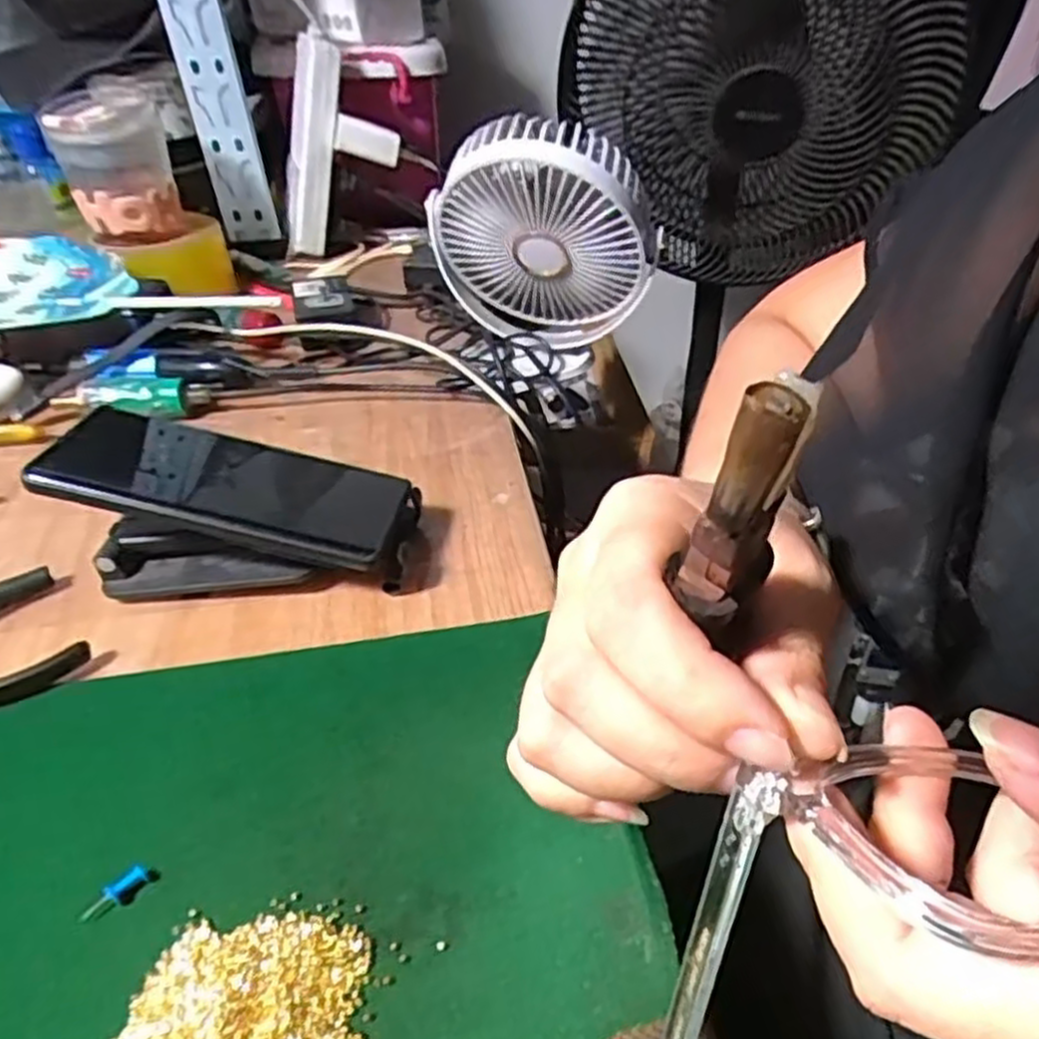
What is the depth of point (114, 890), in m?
0.275
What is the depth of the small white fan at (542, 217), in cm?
55.1
